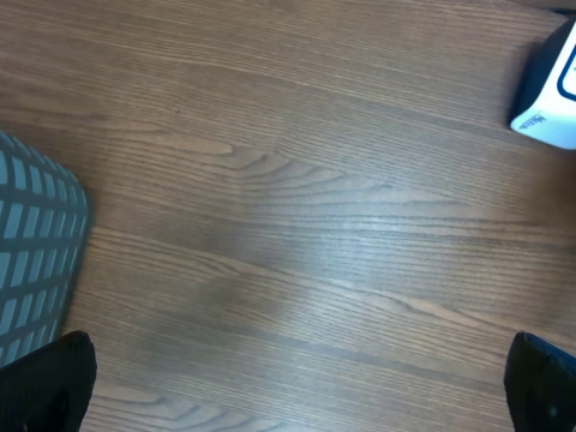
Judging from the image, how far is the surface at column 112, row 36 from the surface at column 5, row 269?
The direct distance between the surface at column 112, row 36 and the surface at column 5, row 269 works out to 30.5 cm.

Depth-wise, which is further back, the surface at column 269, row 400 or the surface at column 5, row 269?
Given the surface at column 269, row 400 and the surface at column 5, row 269, the farther one from the lens is the surface at column 269, row 400.

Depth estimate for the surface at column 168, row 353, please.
The surface at column 168, row 353 appears at a camera distance of 42.6 cm.

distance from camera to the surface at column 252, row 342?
The surface at column 252, row 342 is at a depth of 42.9 cm.

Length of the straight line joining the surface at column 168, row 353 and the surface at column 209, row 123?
The distance of the surface at column 168, row 353 from the surface at column 209, row 123 is about 26.0 cm.

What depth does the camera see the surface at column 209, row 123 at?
Seen from the camera, the surface at column 209, row 123 lies at a depth of 44.6 cm.

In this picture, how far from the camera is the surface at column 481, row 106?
The z-distance from the camera to the surface at column 481, row 106 is 45.6 cm.

